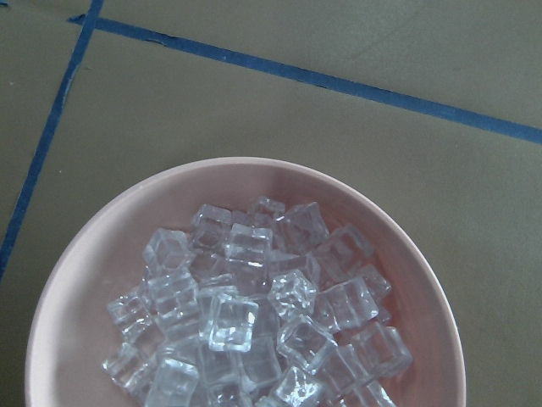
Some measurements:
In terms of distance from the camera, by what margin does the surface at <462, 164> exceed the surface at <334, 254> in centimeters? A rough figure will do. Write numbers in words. six centimetres
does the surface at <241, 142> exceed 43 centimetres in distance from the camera no
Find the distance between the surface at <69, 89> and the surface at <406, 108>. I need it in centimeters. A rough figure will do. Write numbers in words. twenty-six centimetres
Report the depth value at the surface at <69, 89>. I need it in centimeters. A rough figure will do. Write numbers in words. thirty-one centimetres
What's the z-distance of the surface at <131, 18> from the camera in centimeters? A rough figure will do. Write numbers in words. thirty-one centimetres
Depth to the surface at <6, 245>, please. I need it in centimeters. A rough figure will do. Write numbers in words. thirty centimetres
